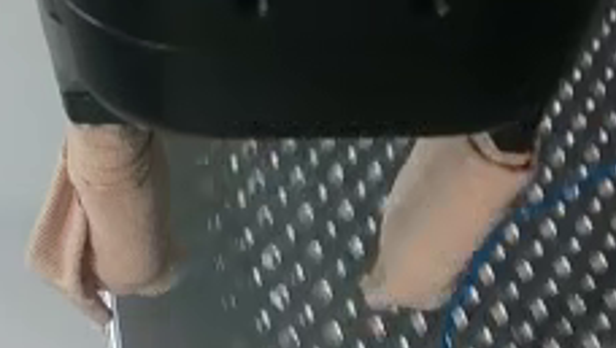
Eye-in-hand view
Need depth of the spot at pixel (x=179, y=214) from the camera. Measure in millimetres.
roughly 376mm
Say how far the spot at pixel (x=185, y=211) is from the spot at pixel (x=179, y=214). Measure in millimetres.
roughly 3mm
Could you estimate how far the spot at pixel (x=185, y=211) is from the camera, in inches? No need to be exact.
roughly 15in
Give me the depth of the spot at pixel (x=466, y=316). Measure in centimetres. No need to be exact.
roughly 38cm
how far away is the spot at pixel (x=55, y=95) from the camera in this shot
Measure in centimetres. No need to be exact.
roughly 40cm
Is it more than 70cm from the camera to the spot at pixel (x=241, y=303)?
nope
